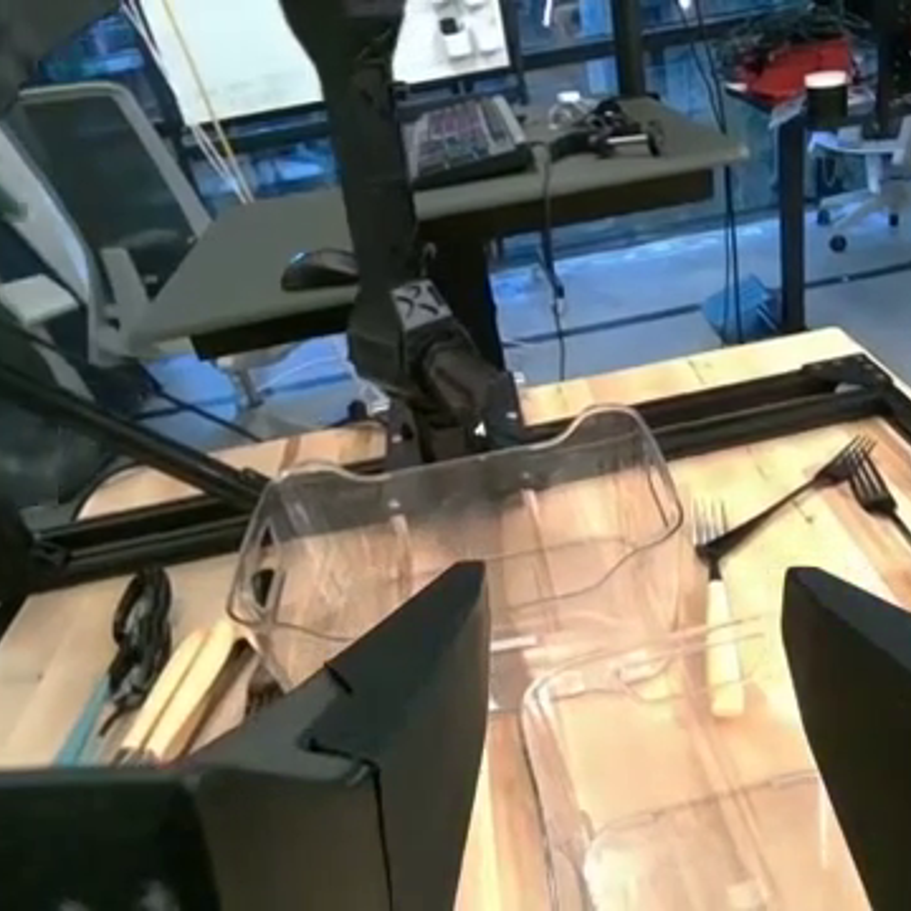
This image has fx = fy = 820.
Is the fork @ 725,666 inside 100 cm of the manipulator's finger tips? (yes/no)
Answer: Yes
